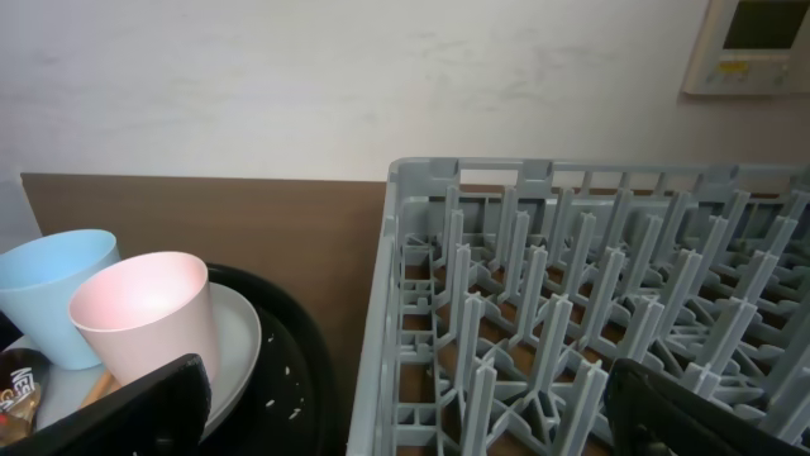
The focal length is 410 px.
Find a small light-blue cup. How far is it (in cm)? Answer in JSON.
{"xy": [52, 264], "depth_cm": 30.5}
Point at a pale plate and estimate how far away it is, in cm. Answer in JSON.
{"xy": [71, 384], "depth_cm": 28.7}
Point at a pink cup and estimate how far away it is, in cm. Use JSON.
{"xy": [139, 309], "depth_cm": 28.2}
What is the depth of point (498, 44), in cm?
53.8
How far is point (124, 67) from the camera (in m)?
0.574
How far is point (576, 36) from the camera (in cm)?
52.8
